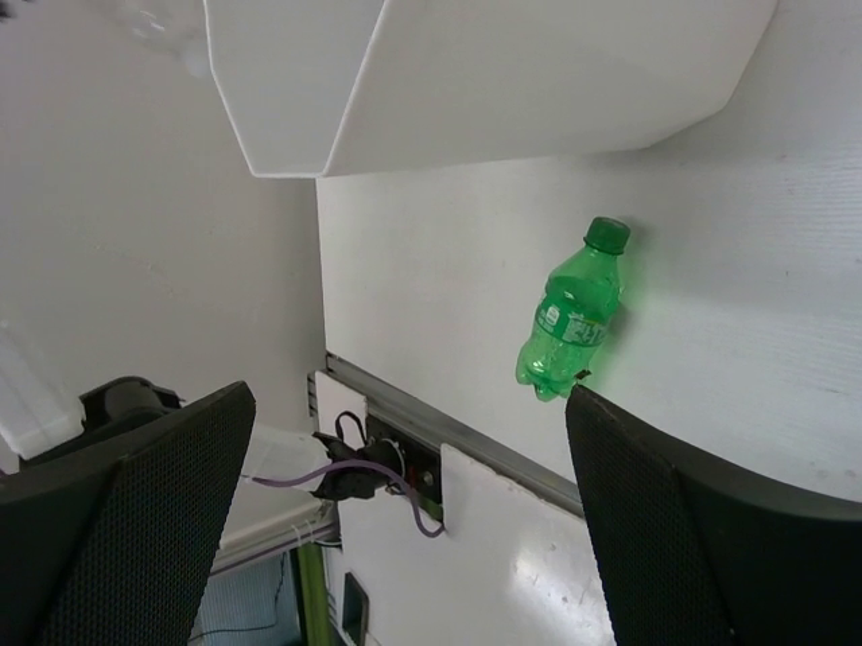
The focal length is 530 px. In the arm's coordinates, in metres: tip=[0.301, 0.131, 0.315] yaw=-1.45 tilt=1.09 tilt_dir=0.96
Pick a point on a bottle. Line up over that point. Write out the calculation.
Bottle: at (579, 303)
Spot straight below the gripper: (827, 291)
Error right in the picture ≈ -0.144 m
Error up in the picture ≈ -0.026 m
Picture right, in the arm's axes = (cos(yaw), sin(yaw)) = (cos(-1.45), sin(-1.45)) = (0.121, -0.993)
Picture up, in the arm's axes = (-sin(yaw), cos(yaw)) = (0.993, 0.121)
Move = error right × picture right + error up × picture up = -0.144 × (0.121, -0.993) + (-0.026) × (0.993, 0.121) = (-0.043, 0.140) m
Goal = tip + move = (0.301, 0.131) + (-0.043, 0.140) = (0.258, 0.271) m
Length of the move = √((-0.043)² + 0.140²) = 0.146 m
Lined up already (within 0.02 m)? 0.146 ≥ 0.02, so no
